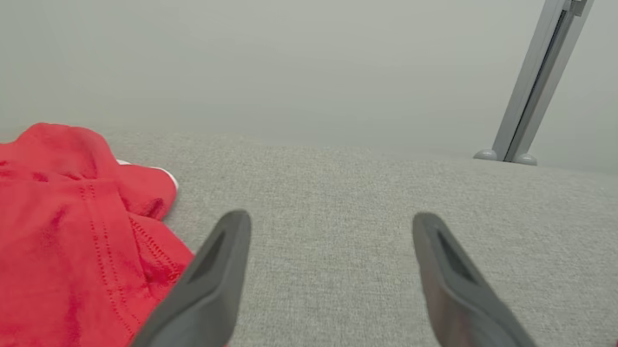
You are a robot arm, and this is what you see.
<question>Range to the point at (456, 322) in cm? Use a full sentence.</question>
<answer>Along the camera's viewing axis, the point at (456, 322) is 7.5 cm out.</answer>
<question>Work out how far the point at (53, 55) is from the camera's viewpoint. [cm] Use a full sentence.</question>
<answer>The camera is separated from the point at (53, 55) by 70.0 cm.</answer>
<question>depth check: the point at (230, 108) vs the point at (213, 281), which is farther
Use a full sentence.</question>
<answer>In this photo, of the point at (230, 108) and the point at (213, 281), the more distant one is the point at (230, 108).</answer>
